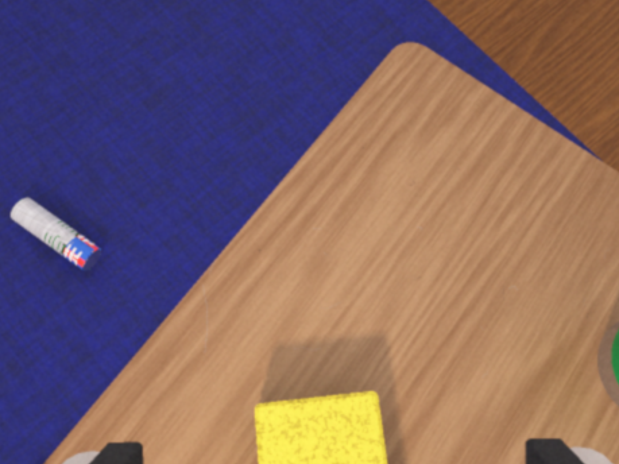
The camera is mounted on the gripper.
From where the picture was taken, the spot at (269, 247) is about 34.9 centimeters away.
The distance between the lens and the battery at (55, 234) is 33.1 centimeters.
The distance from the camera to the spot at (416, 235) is 35.7 centimeters.
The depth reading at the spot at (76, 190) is 35.5 centimeters.
